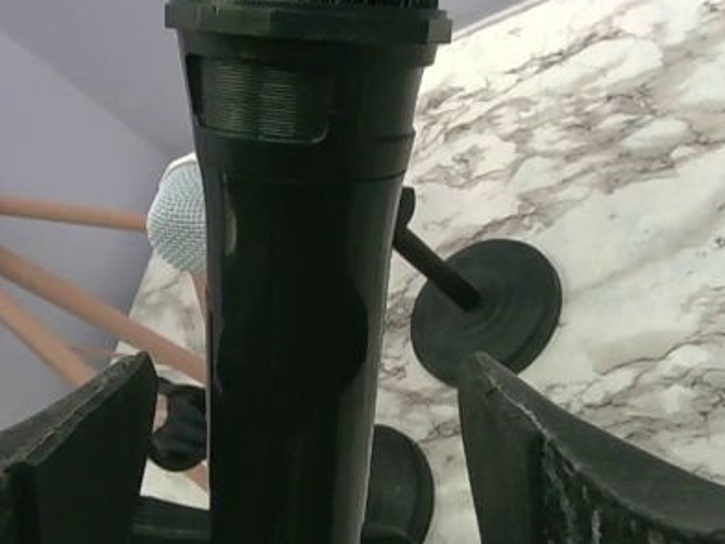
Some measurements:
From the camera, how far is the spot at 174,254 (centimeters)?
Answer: 30.5 centimeters.
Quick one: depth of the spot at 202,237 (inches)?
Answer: The spot at 202,237 sits about 11.7 inches away.
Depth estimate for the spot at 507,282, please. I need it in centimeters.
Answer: Around 49.2 centimeters.
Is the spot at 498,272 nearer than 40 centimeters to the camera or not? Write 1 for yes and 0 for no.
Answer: 0
